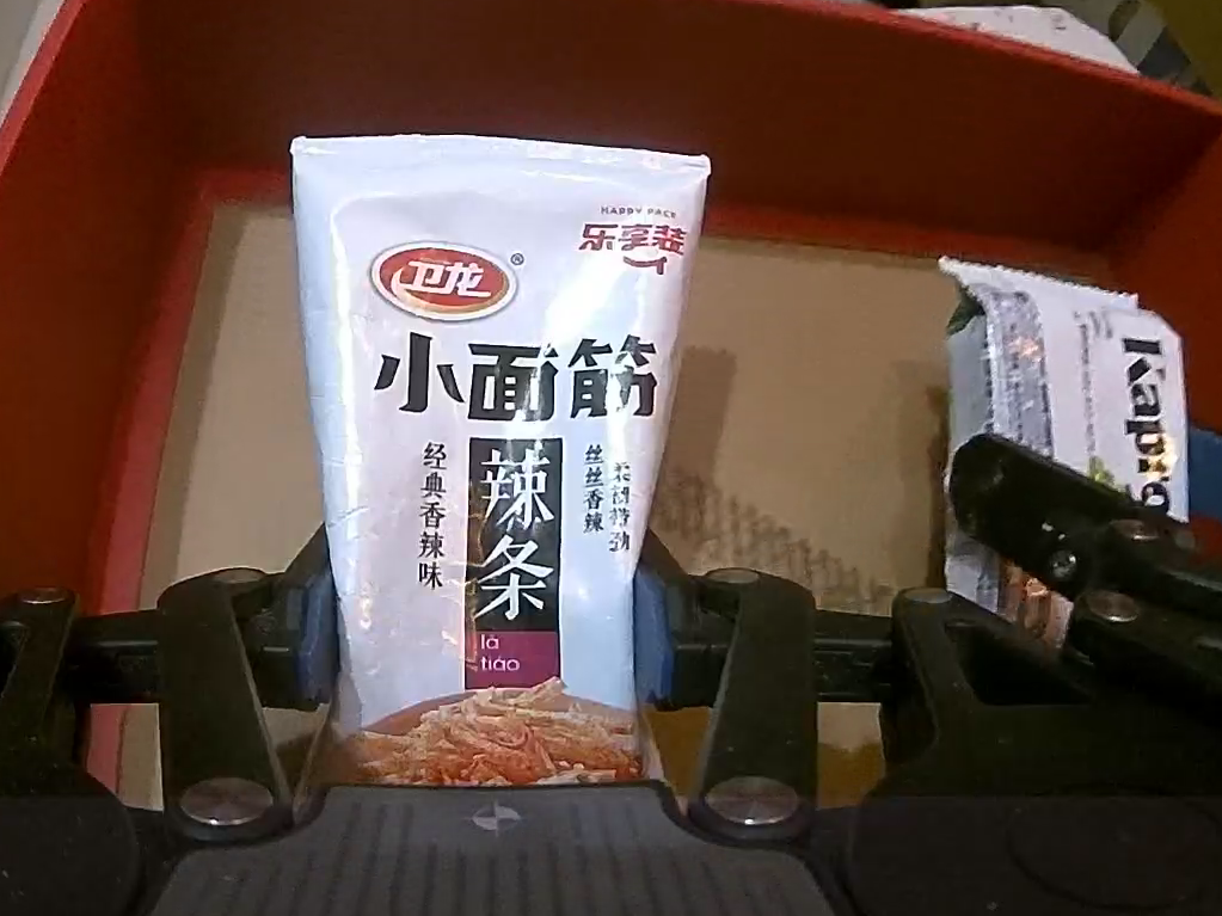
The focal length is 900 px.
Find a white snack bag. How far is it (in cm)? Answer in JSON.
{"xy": [1064, 369], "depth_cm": 14.8}
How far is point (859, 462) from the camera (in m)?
0.190
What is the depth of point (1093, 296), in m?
0.154
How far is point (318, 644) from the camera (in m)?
0.105
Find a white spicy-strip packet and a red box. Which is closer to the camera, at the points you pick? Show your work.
White spicy-strip packet: pixel (493, 294), depth: about 13.3 cm
Red box: pixel (174, 78), depth: about 18.5 cm
Compare the depths: 13.3 < 18.5
Closer: white spicy-strip packet
